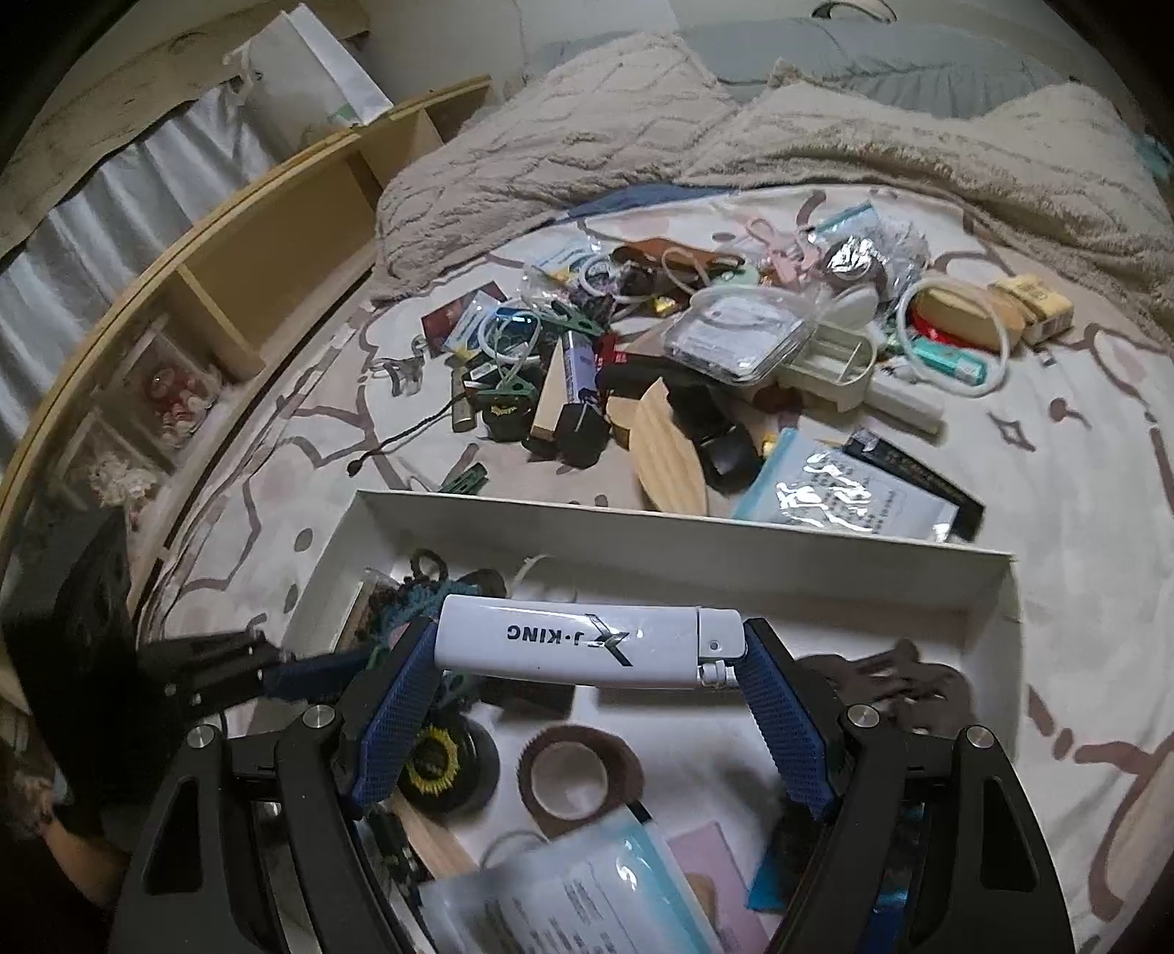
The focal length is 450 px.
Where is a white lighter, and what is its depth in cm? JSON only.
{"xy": [588, 643], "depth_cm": 10.5}
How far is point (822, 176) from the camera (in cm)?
34.3
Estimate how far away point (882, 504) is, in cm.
16.7
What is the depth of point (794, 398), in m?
0.233
